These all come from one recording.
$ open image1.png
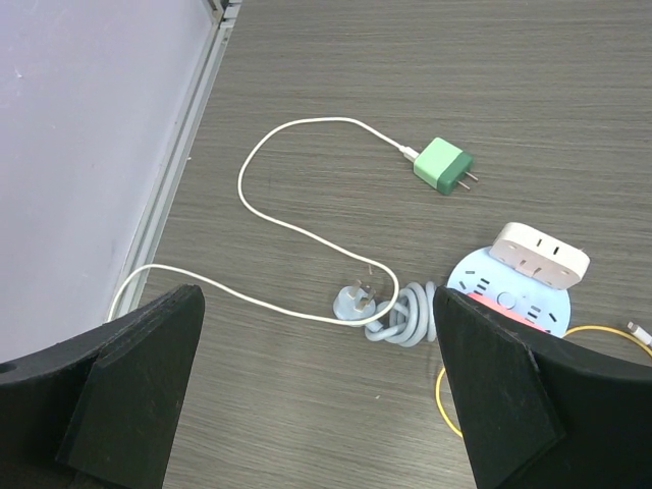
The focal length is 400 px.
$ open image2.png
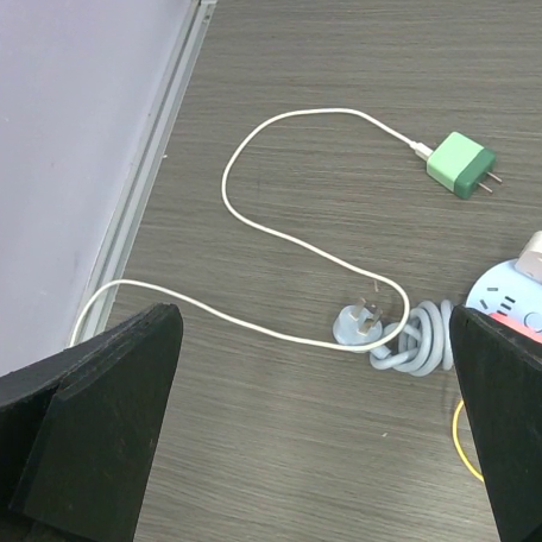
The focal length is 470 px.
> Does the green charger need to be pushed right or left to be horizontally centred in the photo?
left
